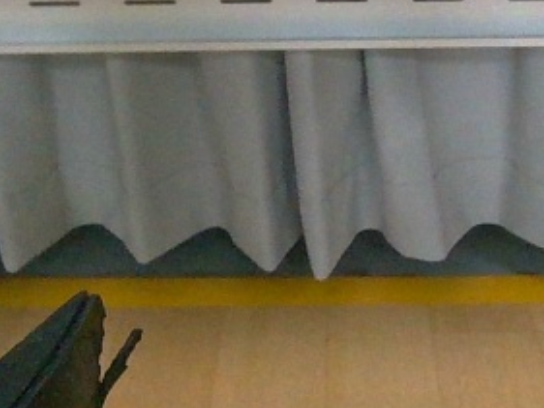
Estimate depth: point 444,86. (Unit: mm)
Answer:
824 mm.
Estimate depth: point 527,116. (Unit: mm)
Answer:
773 mm.
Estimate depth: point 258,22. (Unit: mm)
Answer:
700 mm.
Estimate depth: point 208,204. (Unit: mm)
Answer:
904 mm.
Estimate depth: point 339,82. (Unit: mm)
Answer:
770 mm.
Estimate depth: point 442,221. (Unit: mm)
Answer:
831 mm.
